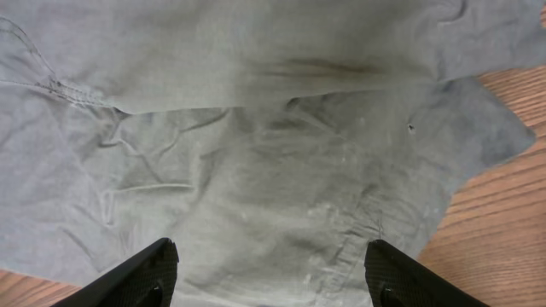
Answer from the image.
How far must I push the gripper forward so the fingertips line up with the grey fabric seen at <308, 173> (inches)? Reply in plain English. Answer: The grey fabric seen at <308, 173> lies ahead of the gripper tips, along the gripper axis, by 4.5 inches.
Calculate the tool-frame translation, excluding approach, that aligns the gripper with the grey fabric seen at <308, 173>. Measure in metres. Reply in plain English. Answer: To center the grey fabric seen at <308, 173> on the tool axis, the gripper moves 0.028 metres right and 0.032 metres down.
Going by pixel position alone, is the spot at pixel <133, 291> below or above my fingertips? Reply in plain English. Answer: In the picture, the spot at pixel <133, 291> is below the fingertips.
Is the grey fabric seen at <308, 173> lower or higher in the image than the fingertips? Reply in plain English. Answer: In the image, the grey fabric seen at <308, 173> appears higher than the fingertips.
